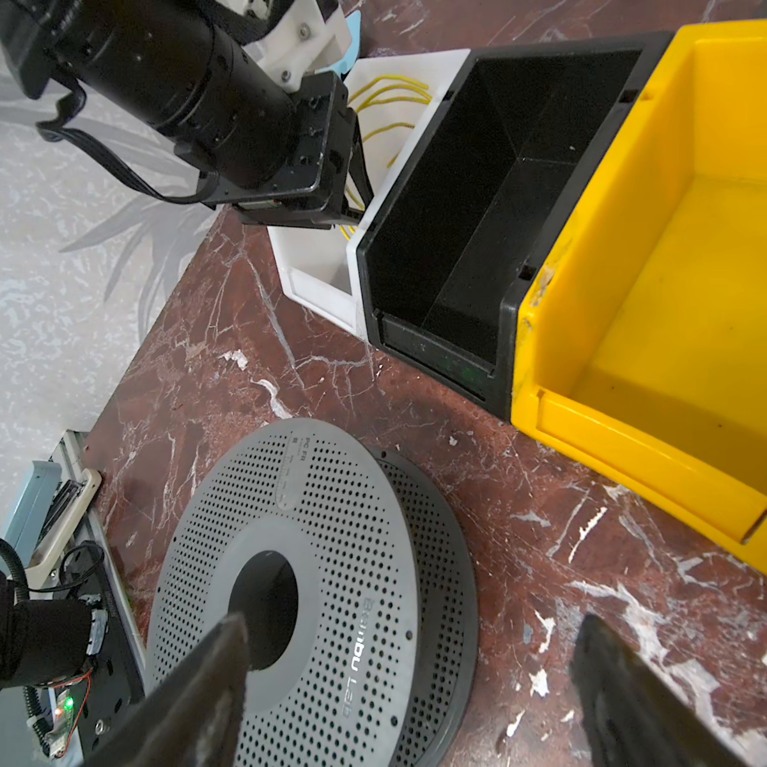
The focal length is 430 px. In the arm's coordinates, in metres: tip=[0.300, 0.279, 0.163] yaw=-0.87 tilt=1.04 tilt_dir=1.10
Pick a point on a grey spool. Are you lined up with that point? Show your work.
Grey spool: at (338, 531)
Going straight down, the gripper lands at: (571, 619)
Gap right in the image ≈ -0.094 m
Gap up in the image ≈ 0.039 m
Image right, in the arm's axes = (cos(yaw), sin(yaw)) = (cos(-0.87), sin(-0.87)) = (0.645, -0.764)
Image up, in the arm's axes = (-sin(yaw), cos(yaw)) = (0.764, 0.645)
Move = gap right · image right + gap up · image up = -0.094 · (0.645, -0.764) + 0.039 · (0.764, 0.645) = (-0.031, 0.097) m
New position = tip + move = (0.300, 0.279) + (-0.031, 0.097) = (0.269, 0.376) m
Distance to move = √((-0.031)² + 0.097²) = 0.102 m
Lined up (within 0.02 m)? 0.102 ≥ 0.02, so no
